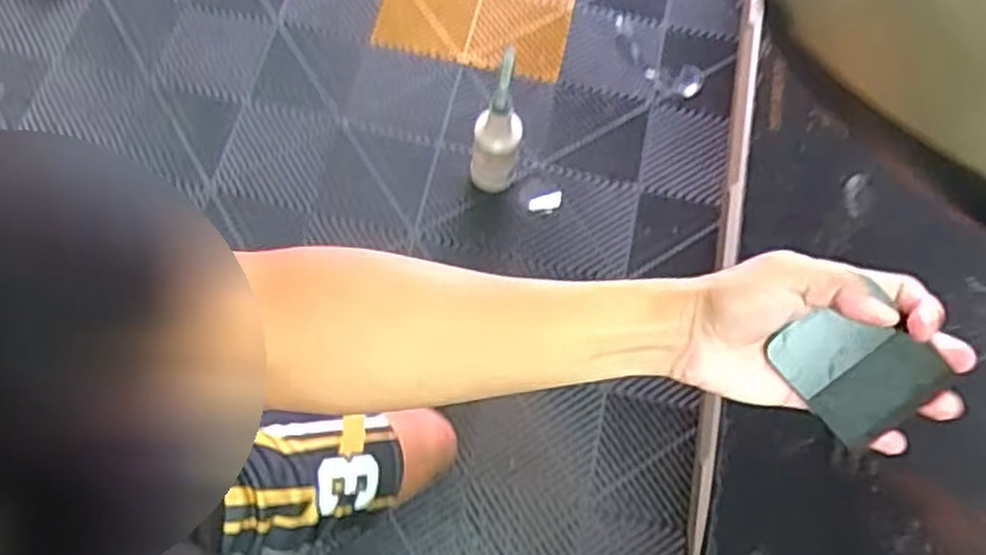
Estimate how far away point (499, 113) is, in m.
1.35
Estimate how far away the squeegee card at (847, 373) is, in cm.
38.6
